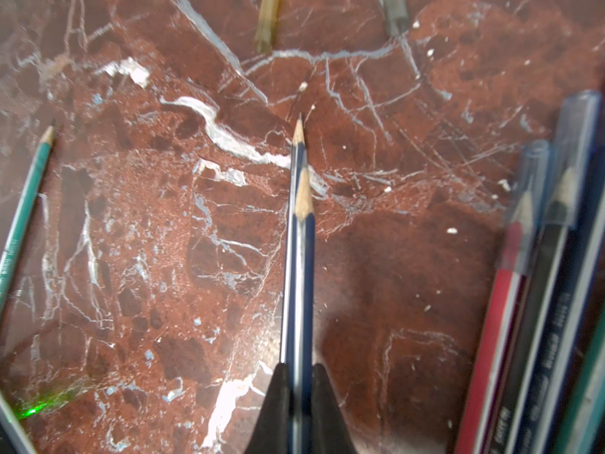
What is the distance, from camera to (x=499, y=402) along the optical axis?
0.092 meters

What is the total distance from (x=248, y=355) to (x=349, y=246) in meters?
0.071

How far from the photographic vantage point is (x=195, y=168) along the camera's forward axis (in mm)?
149

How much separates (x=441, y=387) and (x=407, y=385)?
0.012m

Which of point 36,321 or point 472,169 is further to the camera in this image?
point 36,321

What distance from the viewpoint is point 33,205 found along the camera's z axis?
0.189 meters

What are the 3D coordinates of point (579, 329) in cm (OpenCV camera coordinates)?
(9.8, 3.4, 9.1)

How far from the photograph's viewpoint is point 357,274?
11.6 centimetres

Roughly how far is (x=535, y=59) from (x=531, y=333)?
100mm

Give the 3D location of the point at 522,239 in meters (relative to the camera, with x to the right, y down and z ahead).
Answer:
(0.079, 0.004, 0.093)

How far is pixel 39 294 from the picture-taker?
17.7cm

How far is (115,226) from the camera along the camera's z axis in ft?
0.534

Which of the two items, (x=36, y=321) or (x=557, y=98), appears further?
(x=36, y=321)

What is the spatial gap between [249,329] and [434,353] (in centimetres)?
8.4

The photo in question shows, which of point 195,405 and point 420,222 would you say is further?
point 195,405

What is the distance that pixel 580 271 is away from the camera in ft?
0.289

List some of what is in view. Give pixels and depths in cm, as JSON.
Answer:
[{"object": "green pencil", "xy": [14, 243], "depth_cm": 18.5}, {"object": "dark blue pencil", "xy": [298, 275], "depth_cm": 8.9}]

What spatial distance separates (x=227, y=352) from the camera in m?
0.130
